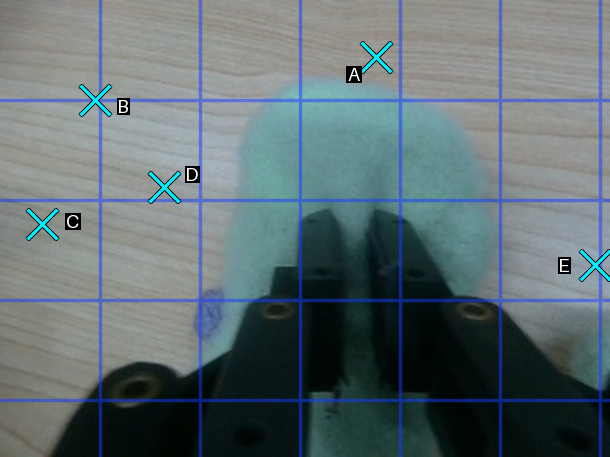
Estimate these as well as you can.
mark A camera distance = 0.149m
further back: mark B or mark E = Mark B
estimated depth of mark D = 0.141m
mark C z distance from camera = 0.142m
